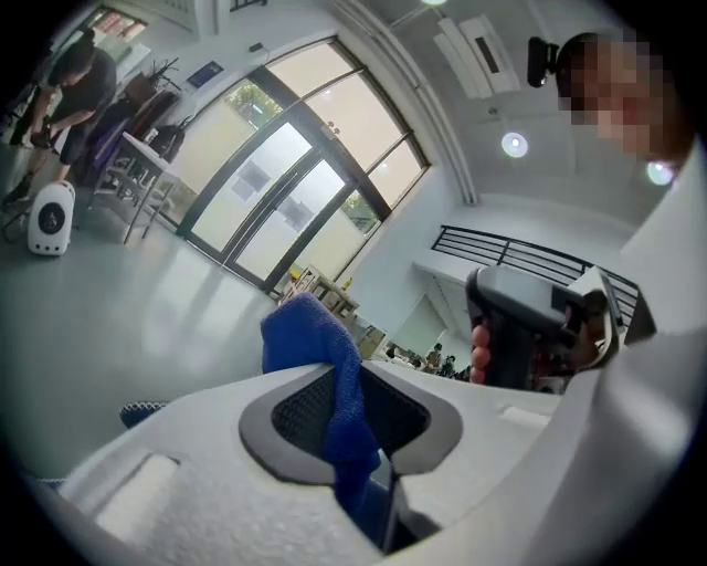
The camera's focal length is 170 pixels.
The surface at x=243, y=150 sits 1.69 m from the camera.
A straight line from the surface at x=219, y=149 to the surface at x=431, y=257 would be 4.18 m long.
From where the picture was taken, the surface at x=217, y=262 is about 2.05 m away.
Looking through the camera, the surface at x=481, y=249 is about 2.83 m away.
